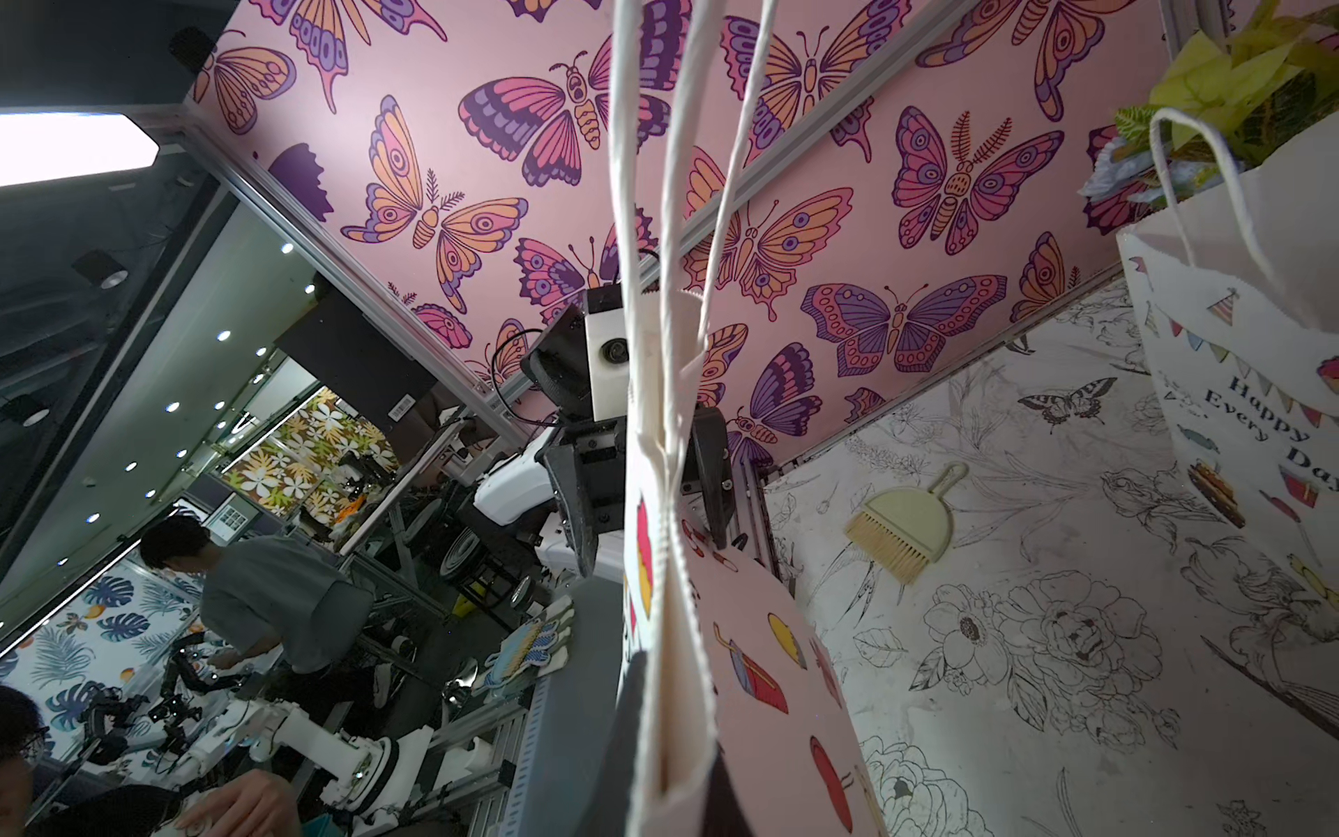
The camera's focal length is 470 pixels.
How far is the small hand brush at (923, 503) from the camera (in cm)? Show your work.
Actual size ≈ 15.8 cm
Edge pixels: (875, 560), (959, 462)
Size in pixels = √((959 - 875)² + (560 - 462)²) = 129 px
Depth = focal length × actual size / size in pixels = 470 × 15.8 / 129 = 57.6 cm
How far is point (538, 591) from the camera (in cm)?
101.9
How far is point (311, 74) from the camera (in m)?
0.606
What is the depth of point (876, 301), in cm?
72.8
